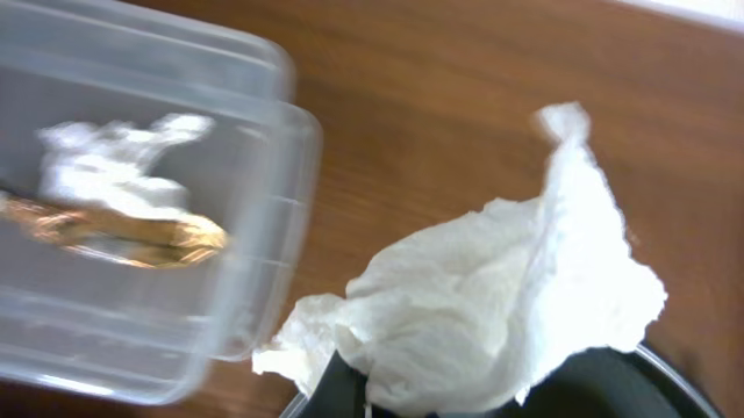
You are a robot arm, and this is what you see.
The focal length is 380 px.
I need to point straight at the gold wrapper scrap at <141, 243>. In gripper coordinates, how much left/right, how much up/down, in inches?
The in-plane displacement from the gripper axis to the gold wrapper scrap at <141, 243> amounts to 6.2 in to the left and 2.4 in down.
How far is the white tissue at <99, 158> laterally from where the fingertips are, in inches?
7.1 in to the left to line up with the white tissue at <99, 158>.
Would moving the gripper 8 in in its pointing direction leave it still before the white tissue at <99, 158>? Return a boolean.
False
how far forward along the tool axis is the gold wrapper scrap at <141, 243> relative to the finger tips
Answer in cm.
Around 14.7 cm to go.
